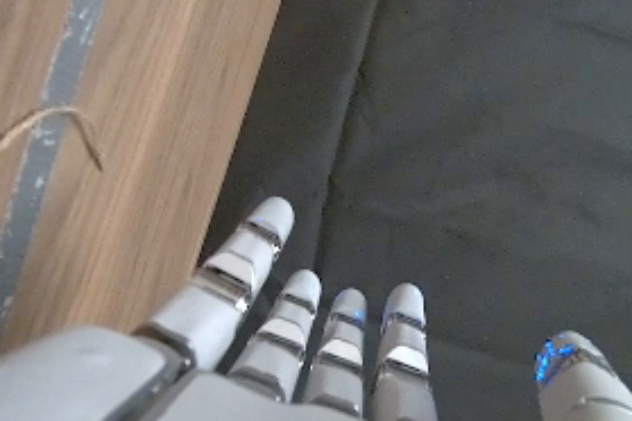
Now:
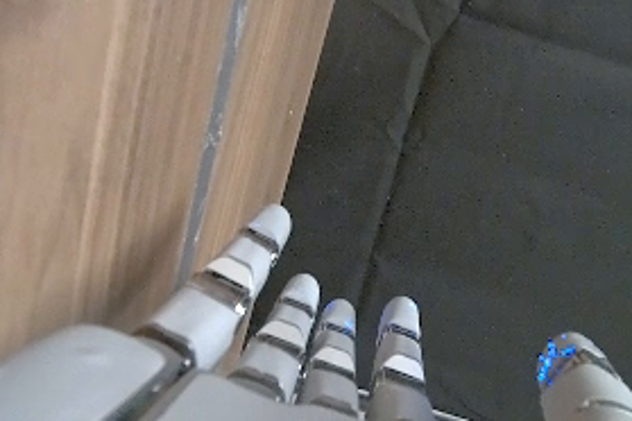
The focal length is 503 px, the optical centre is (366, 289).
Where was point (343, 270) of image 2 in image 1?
out of view
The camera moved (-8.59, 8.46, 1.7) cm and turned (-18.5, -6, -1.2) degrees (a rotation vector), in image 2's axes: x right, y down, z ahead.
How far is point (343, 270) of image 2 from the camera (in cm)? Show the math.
Match in image 1: out of view, so can't triangulate
Depth by eye ≈ 53.3 cm
